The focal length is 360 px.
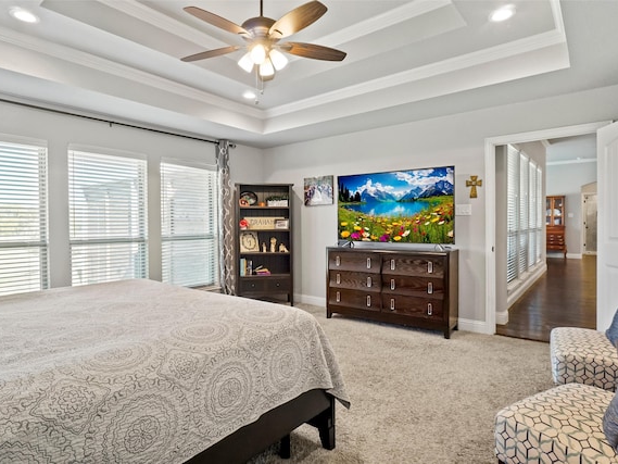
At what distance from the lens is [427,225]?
169 inches

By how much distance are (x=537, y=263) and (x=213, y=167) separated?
22.9 ft

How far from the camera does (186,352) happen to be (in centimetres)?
140

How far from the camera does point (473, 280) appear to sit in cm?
409

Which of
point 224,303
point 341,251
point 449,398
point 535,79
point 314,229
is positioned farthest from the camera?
point 314,229

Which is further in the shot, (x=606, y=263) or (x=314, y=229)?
(x=314, y=229)

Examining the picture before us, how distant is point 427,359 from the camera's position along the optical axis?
3.29m

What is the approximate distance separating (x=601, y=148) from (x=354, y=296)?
276cm

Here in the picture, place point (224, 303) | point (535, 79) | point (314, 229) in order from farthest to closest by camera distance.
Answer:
point (314, 229), point (535, 79), point (224, 303)

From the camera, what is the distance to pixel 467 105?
12.5 ft

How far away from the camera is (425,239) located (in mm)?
4323

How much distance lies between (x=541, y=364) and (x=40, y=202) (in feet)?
15.7

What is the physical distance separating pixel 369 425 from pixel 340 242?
2927 mm

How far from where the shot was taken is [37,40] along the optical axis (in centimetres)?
275

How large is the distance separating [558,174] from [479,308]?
9001 millimetres

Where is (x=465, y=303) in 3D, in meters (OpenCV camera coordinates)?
(1.76, 0.81, 4.15)

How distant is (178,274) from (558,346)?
400 centimetres

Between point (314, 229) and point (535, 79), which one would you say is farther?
point (314, 229)

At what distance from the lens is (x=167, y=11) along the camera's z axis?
9.02ft

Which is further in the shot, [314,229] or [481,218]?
[314,229]

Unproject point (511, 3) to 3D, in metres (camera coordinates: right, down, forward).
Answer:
(1.37, -1.55, 2.52)

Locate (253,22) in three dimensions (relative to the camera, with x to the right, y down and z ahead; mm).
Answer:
(-324, -1222, 2115)

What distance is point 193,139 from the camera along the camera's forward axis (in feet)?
15.8
